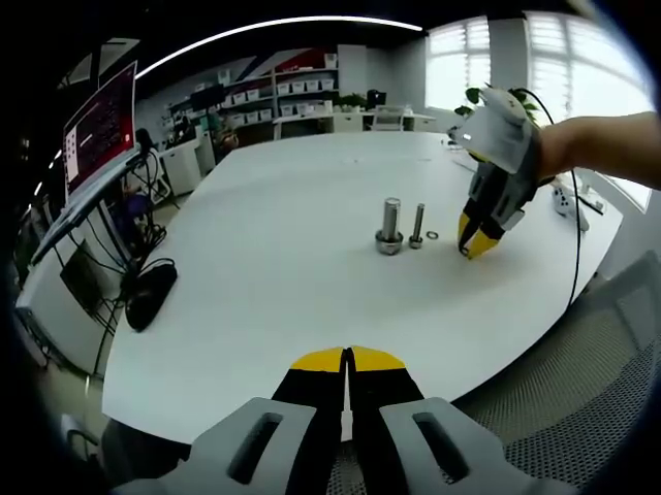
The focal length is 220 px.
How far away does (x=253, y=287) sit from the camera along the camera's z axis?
0.789ft

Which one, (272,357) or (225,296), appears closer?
(272,357)

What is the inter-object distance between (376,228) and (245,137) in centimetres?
518.9

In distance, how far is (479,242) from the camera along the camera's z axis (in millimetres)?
232

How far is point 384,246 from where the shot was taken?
0.27 metres

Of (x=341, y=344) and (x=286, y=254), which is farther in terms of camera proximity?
(x=286, y=254)

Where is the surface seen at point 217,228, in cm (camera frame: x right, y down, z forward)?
(-22.4, -4.2, 35.1)

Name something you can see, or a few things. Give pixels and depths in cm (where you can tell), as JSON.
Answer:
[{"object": "black computer mouse", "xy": [151, 292]}, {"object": "stud", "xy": [388, 226], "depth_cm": 25.8}, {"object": "monitor", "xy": [100, 125]}]

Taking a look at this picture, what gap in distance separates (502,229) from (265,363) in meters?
0.29

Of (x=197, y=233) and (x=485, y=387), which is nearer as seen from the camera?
(x=485, y=387)

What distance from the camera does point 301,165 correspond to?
0.59 meters

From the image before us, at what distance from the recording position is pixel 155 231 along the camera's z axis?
0.33m

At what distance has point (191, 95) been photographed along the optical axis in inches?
89.96

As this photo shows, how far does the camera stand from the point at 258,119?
4.08 m

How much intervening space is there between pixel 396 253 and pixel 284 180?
1.147ft

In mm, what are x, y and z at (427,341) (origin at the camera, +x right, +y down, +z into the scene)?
(79, 82, 178)

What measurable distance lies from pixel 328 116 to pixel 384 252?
2984 millimetres

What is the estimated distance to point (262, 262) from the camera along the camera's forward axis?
10.80 inches
